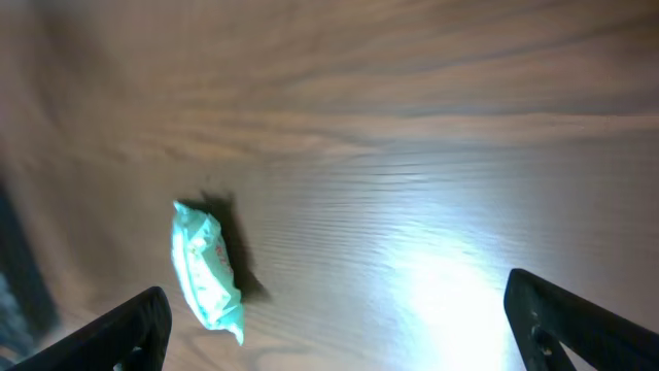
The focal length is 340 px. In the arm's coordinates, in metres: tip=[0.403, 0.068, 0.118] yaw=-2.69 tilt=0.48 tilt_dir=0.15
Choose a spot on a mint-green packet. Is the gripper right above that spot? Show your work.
Mint-green packet: pixel (200, 258)
Spot straight below the gripper: (423, 186)
Offset right in the image ≈ -0.168 m
Offset up in the image ≈ -0.078 m
Image right, in the arm's axes = (cos(yaw), sin(yaw)) = (cos(-2.69), sin(-2.69)) = (-0.900, -0.436)
Image up, in the arm's axes = (-sin(yaw), cos(yaw)) = (0.436, -0.900)
Move = offset right × image right + offset up × image up = -0.168 × (-0.900, -0.436) + (-0.078) × (0.436, -0.900) = (0.117, 0.143) m
New position = tip + move = (0.403, 0.068) + (0.117, 0.143) = (0.520, 0.211) m
Length of the move = √(0.117² + 0.143²) = 0.185 m
Lined up (within 0.02 m)? 0.185 ≥ 0.02, so no
